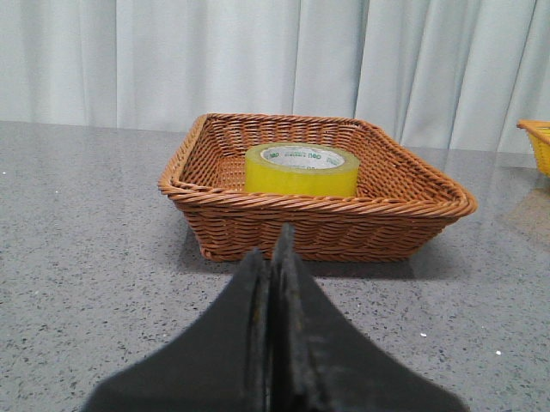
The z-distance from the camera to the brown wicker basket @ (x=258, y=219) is 302 mm.
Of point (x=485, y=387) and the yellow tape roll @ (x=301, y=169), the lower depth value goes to point (x=485, y=387).
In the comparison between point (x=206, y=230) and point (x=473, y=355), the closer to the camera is point (x=473, y=355).
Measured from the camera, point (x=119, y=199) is 452 mm away.
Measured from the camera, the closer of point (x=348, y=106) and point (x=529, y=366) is point (x=529, y=366).
